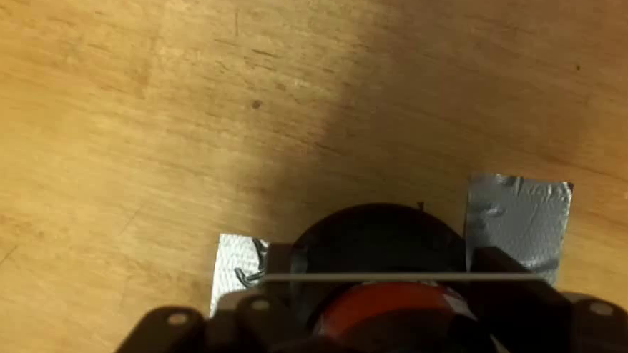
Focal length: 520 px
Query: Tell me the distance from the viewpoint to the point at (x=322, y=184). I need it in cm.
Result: That's 25.6 centimetres.
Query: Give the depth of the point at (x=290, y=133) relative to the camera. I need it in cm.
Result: It's roughly 25.3 centimetres from the lens.
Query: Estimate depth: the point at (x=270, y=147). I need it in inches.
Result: The camera is 10.0 inches from the point at (x=270, y=147).
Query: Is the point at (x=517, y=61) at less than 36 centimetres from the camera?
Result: Yes
